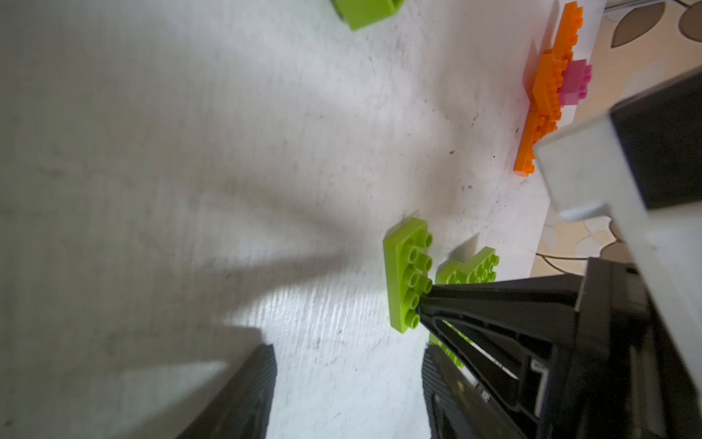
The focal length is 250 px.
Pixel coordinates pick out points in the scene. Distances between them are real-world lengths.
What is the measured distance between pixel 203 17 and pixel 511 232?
1.280 ft

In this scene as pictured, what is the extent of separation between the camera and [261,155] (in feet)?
0.257

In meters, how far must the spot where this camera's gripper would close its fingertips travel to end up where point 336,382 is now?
0.051

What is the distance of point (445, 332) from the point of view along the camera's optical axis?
0.158 metres

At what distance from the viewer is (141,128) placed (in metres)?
0.058

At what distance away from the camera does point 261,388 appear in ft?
0.290

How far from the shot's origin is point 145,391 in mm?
70

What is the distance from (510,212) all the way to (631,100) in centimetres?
25.8

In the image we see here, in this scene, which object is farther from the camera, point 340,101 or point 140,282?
point 340,101

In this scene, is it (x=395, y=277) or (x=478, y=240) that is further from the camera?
(x=478, y=240)

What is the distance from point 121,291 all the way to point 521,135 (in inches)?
13.71

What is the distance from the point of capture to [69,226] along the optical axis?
5.3 cm

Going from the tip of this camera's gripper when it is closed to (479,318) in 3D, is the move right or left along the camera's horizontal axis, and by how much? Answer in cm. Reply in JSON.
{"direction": "right", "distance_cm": 7.2}

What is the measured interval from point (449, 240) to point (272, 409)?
6.27 inches

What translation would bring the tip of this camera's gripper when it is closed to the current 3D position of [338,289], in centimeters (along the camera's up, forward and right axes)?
(1.9, 2.3, -0.6)

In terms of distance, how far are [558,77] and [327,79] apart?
0.283 metres

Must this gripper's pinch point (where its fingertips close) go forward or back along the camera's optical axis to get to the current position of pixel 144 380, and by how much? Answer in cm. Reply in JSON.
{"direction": "back", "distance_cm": 2.6}

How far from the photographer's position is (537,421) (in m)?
0.117

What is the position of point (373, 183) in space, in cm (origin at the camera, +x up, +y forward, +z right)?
(1.6, 11.8, 1.2)

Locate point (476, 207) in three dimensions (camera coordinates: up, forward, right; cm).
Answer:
(1.0, 22.6, 11.8)

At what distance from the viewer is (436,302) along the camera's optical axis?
0.154 meters

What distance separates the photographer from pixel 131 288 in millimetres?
63

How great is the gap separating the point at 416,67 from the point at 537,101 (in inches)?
8.61

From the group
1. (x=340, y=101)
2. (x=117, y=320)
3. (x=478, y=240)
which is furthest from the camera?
(x=478, y=240)

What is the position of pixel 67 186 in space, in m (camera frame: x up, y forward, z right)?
(0.006, 0.052, -0.060)

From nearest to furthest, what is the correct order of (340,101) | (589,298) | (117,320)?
1. (117,320)
2. (340,101)
3. (589,298)

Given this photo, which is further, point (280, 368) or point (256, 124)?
point (280, 368)
